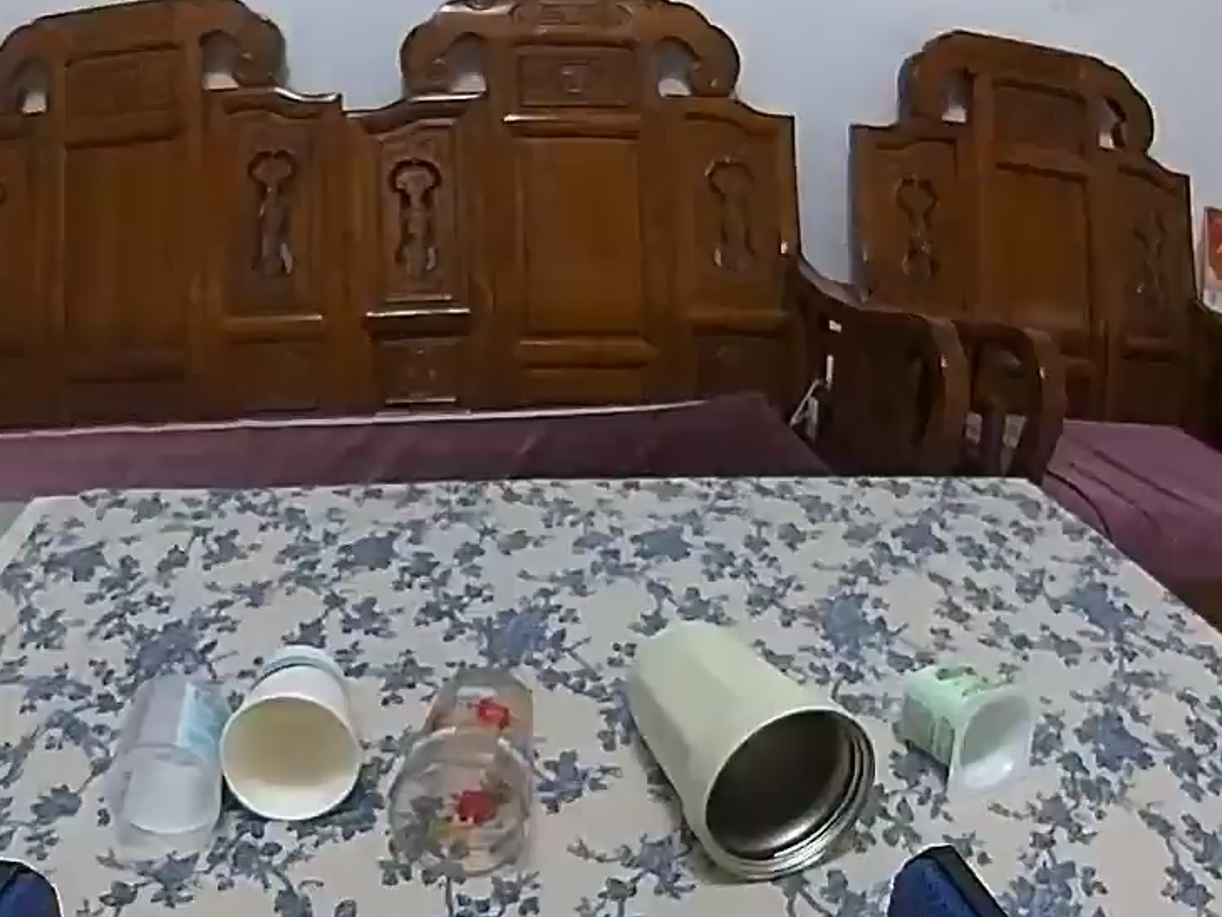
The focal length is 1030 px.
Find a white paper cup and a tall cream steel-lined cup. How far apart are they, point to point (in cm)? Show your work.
White paper cup: at (289, 748), depth ≈ 49.9 cm
Tall cream steel-lined cup: at (800, 793), depth ≈ 49.3 cm
Offset across the image ≈ 25.6 cm
Depth offset = 49.9 − 49.3 = 0.6 cm
Distance = √(offset across the image² + depth offset²) = √(25.6² + 0.6²) = 25.6 cm
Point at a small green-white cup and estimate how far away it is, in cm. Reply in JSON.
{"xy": [968, 718], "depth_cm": 49.5}
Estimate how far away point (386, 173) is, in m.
1.489
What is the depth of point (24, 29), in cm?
139.7
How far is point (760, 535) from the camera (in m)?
0.835
